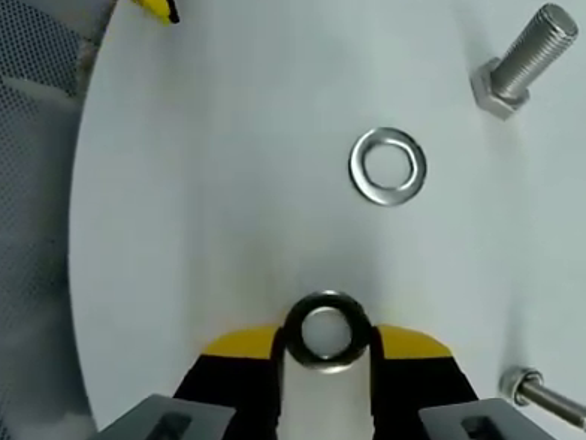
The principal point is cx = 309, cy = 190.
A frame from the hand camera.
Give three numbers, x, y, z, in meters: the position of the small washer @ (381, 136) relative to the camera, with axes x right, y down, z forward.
[0.030, -0.024, 0.142]

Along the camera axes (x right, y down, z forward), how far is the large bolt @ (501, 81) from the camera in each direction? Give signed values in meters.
[0.090, -0.052, 0.128]

